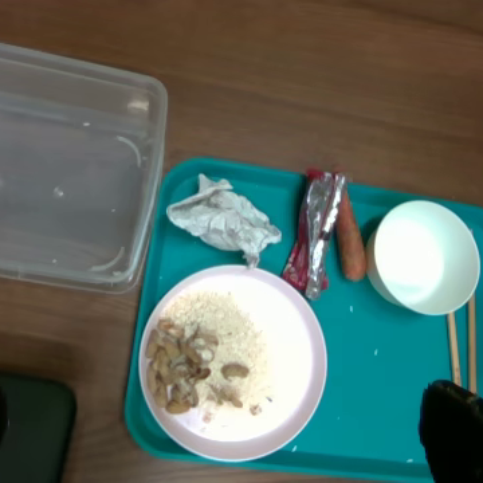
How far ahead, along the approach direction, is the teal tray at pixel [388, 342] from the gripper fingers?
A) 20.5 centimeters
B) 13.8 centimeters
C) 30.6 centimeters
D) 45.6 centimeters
C
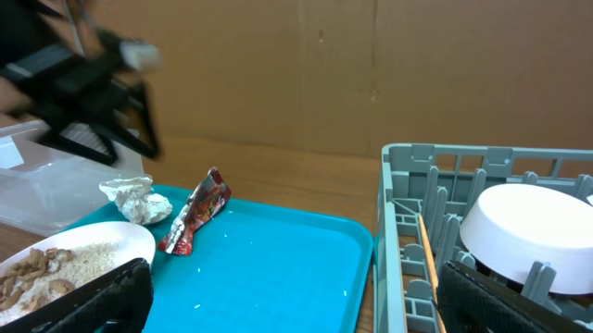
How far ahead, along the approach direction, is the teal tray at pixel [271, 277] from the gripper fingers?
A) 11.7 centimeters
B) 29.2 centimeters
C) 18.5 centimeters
C
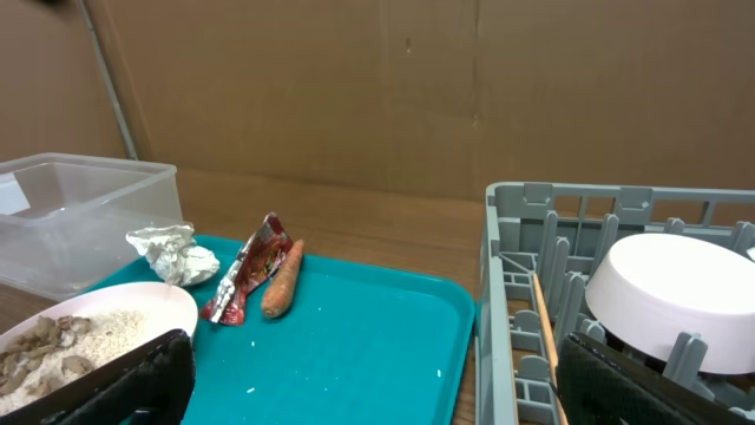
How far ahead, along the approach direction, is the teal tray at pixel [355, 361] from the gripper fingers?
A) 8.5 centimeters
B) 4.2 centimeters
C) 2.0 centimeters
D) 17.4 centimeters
D
